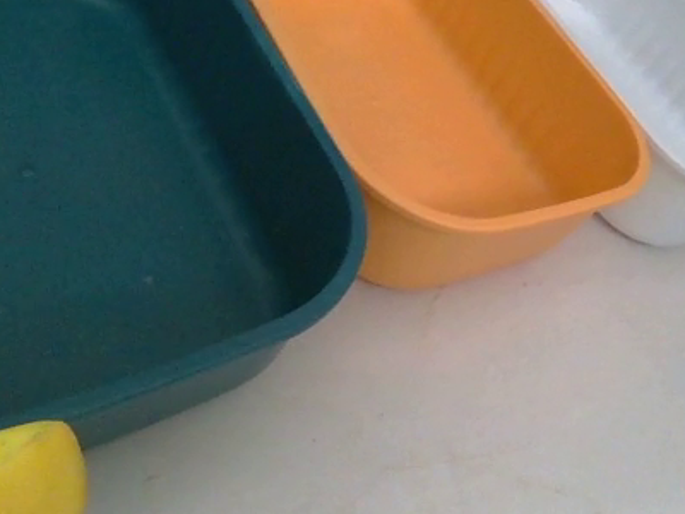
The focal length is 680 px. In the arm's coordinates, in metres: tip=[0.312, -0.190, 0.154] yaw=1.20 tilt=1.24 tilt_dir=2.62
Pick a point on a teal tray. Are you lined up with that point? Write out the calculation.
Teal tray: pixel (65, 173)
Going straight down, the gripper lands: below the image
Error right in the image ≈ -0.089 m
Error up in the image ≈ 0.147 m
Image right, in the arm's axes = (cos(yaw), sin(yaw)) = (cos(1.20), sin(1.20)) = (0.362, 0.932)
Image up, in the arm's axes = (-sin(yaw), cos(yaw)) = (-0.932, 0.362)
Move = error right × image right + error up × image up = -0.089 × (0.362, 0.932) + 0.147 × (-0.932, 0.362) = (-0.169, -0.030) m
Target = tip + move = (0.312, -0.190) + (-0.169, -0.030) = (0.143, -0.220) m
Length of the move = √((-0.169)² + (-0.030)²) = 0.172 m
Lined up (within 0.02 m)? 0.172 ≥ 0.02, so no
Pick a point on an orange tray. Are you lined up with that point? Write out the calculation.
Orange tray: pixel (423, 86)
Going straight down, the gripper lands: below the image
Error right in the image ≈ 0.059 m
Error up in the image ≈ 0.272 m
Image right, in the arm's axes = (cos(yaw), sin(yaw)) = (cos(1.20), sin(1.20)) = (0.362, 0.932)
Image up, in the arm's axes = (-sin(yaw), cos(yaw)) = (-0.932, 0.362)
Move = error right × image right + error up × image up = 0.059 × (0.362, 0.932) + 0.272 × (-0.932, 0.362) = (-0.232, 0.153) m
Target = tip + move = (0.312, -0.190) + (-0.232, 0.153) = (0.080, -0.037) m
Length of the move = √((-0.232)² + 0.153²) = 0.278 m
Lined up (within 0.02 m)? 0.278 ≥ 0.02, so no
